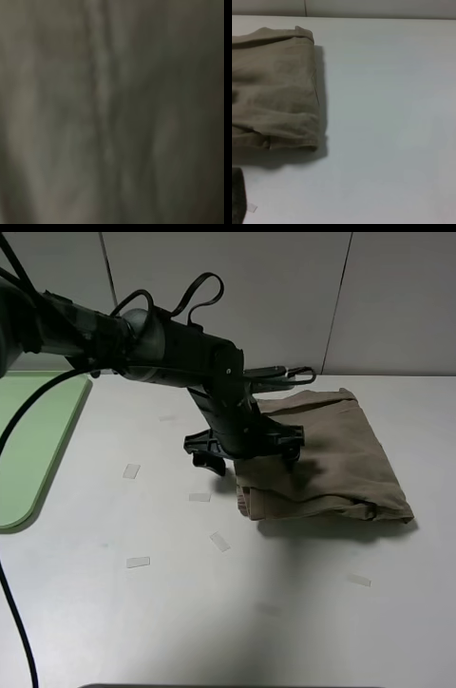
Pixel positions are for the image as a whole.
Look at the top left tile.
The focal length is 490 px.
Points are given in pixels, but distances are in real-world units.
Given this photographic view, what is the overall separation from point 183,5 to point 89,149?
40 millimetres

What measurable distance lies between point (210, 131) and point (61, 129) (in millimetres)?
35

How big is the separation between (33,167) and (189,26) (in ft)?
0.16

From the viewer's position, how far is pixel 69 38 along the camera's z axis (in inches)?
4.39

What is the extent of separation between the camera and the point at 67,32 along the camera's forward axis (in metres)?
0.11

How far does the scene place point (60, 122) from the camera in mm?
113

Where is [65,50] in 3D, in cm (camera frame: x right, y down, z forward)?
(-1.0, -1.4, 11.1)

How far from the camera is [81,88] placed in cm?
11.2

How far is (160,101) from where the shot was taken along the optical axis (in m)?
0.11

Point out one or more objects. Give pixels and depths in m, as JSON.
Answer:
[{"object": "khaki cloth", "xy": [125, 108], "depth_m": 0.113}]

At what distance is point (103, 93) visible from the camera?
112 millimetres

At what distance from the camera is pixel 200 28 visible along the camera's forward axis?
0.376 ft

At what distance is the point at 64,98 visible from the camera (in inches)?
4.41

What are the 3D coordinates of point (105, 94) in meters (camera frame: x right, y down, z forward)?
(-0.001, -0.004, 0.112)

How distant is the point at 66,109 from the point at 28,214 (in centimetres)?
2.6
